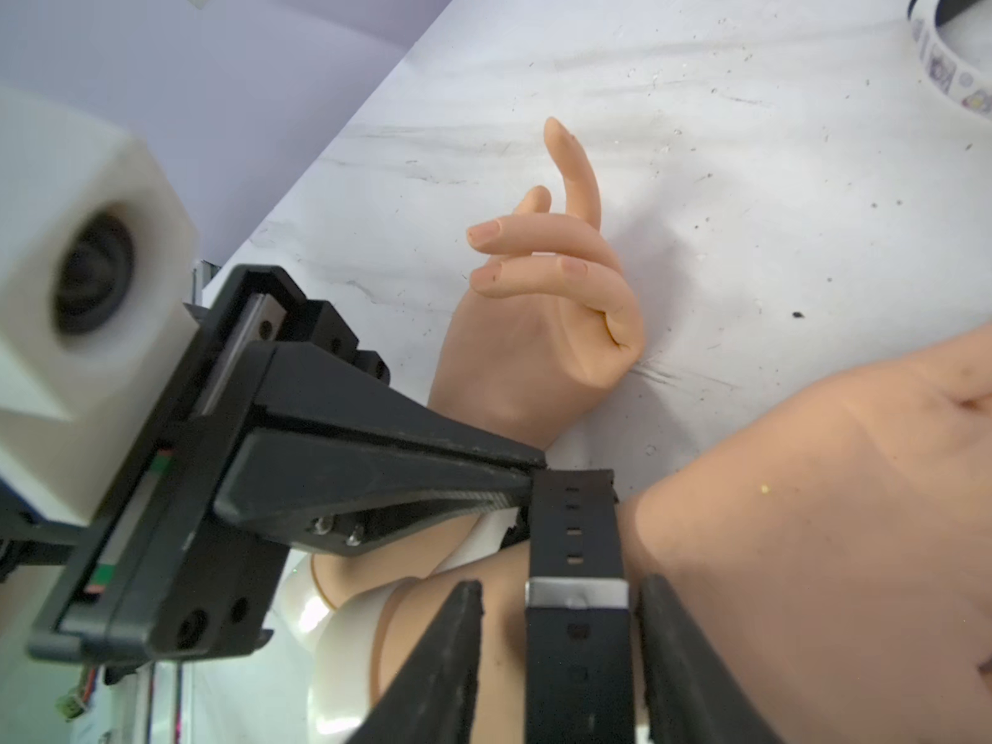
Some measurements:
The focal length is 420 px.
Q: lateral delta fingertips to the black-strapped watch seen at (x=578, y=590)
I need it in millimetres. Tell me briefly.
A: 4 mm to the right, roughly.
